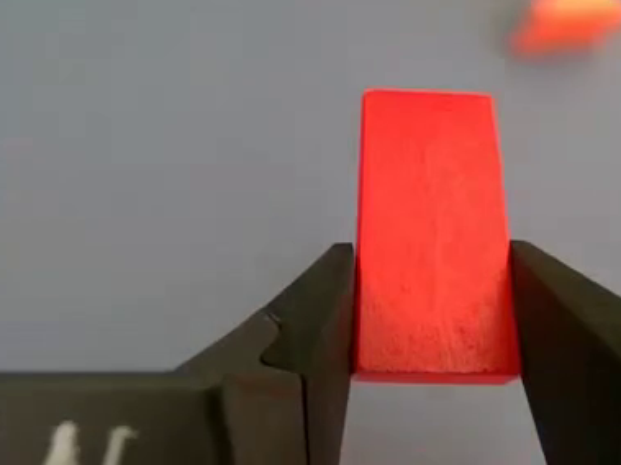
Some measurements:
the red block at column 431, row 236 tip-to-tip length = 5.9 cm
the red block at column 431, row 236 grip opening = 2.8 cm
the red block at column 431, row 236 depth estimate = 10.0 cm
